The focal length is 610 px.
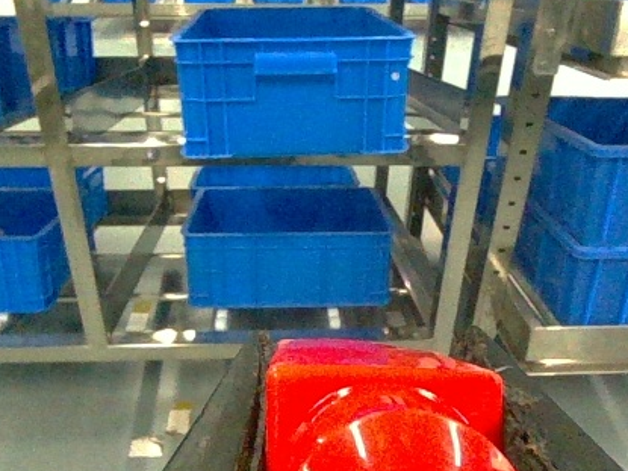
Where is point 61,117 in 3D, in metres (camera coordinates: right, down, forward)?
(-0.381, -0.178, 0.905)

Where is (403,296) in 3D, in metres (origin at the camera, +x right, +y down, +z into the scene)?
(0.204, 0.139, 1.408)

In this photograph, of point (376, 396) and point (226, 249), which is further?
point (226, 249)

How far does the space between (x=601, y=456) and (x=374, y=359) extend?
0.096 ft

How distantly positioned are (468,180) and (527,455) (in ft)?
3.149

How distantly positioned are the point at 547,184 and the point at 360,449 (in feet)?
3.738

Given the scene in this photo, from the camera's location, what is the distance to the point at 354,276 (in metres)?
1.249

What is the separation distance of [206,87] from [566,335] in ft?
2.419

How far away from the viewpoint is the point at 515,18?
951mm

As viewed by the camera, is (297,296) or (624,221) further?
(297,296)

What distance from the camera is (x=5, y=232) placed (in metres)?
1.441

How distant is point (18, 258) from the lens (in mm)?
1174

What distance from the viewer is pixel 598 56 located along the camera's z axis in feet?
2.928

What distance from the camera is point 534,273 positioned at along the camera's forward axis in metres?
1.190

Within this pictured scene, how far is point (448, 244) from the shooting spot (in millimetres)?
1070

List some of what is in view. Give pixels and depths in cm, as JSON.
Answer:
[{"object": "red block", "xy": [385, 456], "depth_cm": 6.6}]

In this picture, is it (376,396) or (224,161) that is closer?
(376,396)

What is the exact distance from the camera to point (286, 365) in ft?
0.266
